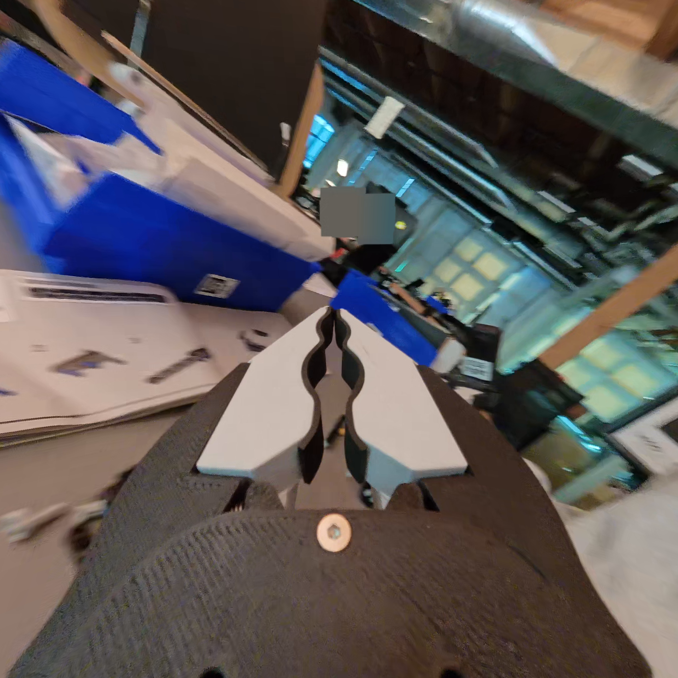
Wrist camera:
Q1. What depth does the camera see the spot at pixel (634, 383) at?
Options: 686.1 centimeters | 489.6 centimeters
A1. 489.6 centimeters

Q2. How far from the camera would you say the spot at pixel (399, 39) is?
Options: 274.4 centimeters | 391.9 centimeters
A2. 391.9 centimeters

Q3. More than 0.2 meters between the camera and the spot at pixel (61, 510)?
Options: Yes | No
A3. No

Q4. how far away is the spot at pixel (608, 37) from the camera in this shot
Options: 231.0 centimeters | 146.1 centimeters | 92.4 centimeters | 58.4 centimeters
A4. 231.0 centimeters

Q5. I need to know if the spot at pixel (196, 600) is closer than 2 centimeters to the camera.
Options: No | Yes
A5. No

